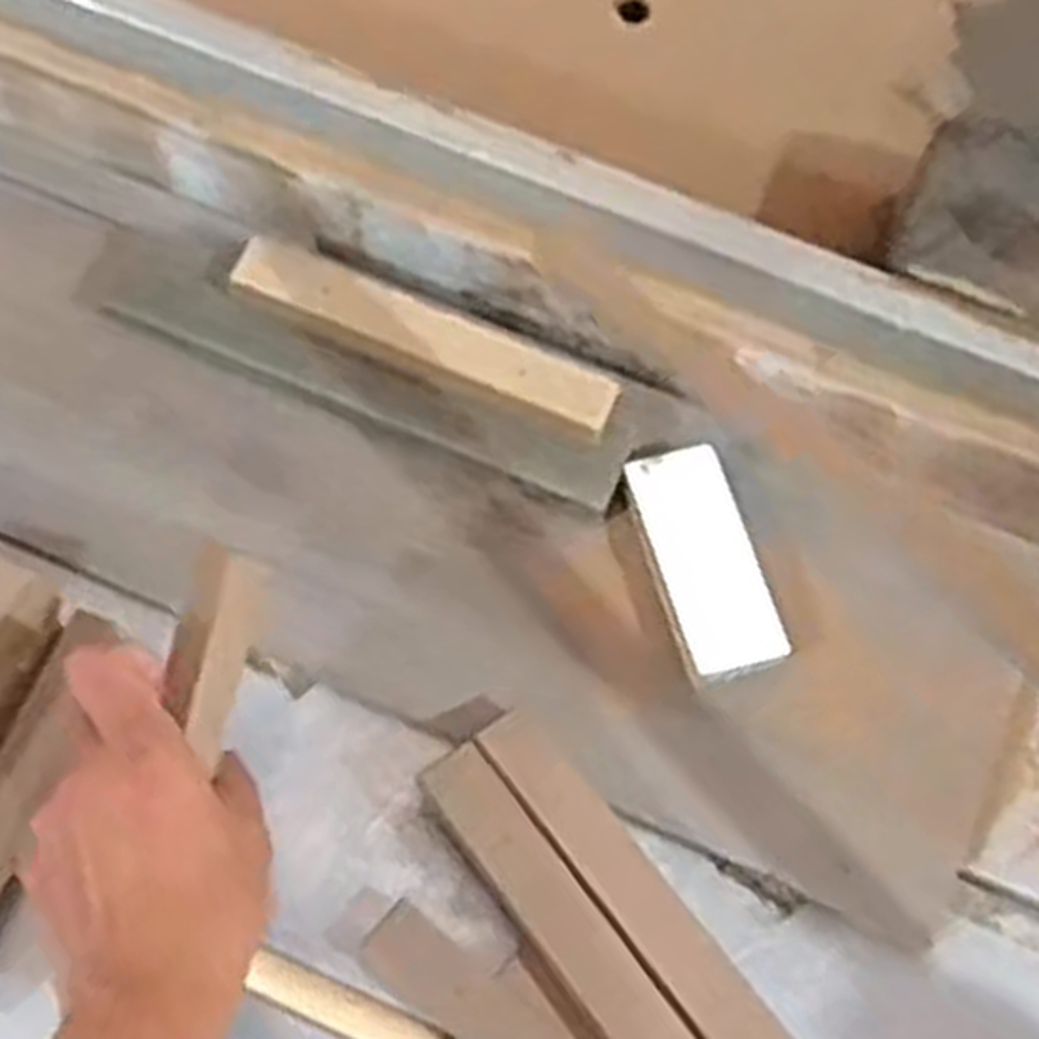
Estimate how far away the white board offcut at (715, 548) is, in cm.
62.4
